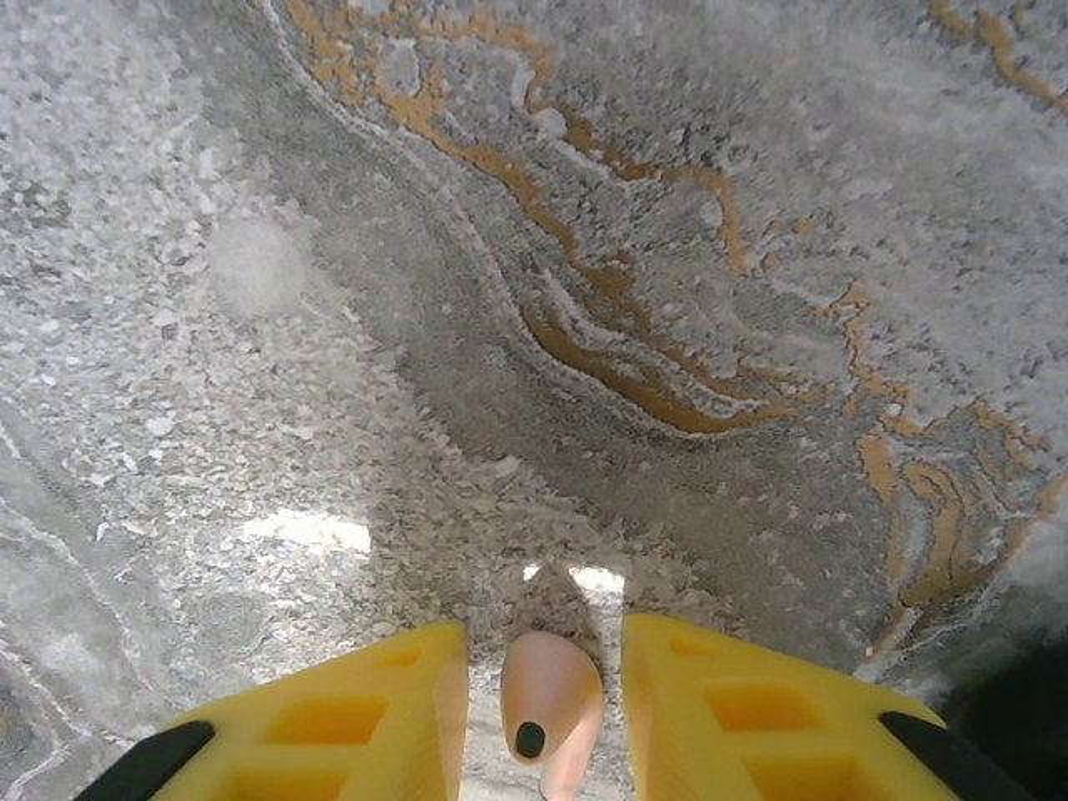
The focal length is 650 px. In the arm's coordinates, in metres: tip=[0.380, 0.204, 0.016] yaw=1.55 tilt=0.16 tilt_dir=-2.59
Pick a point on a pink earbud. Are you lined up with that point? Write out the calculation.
Pink earbud: at (551, 681)
Where the gripper would land: (543, 647)
Error right in the picture ≈ 0.002 m
Error up in the picture ≈ -0.001 m
Picture right, in the arm's axes = (cos(yaw), sin(yaw)) = (cos(1.55), sin(1.55)) = (0.021, 1.000)
Picture up, in the arm's axes = (-sin(yaw), cos(yaw)) = (-1.000, 0.021)
Move = error right × picture right + error up × picture up = 0.002 × (0.021, 1.000) + (-0.001) × (-1.000, 0.021) = (0.001, 0.002) m
Goal = tip + move = (0.380, 0.204) + (0.001, 0.002) = (0.381, 0.206) m
Length of the move = √(0.001² + 0.002²) = 0.002 m
Lined up (within 0.02 m)? 0.002 < 0.02, so yes
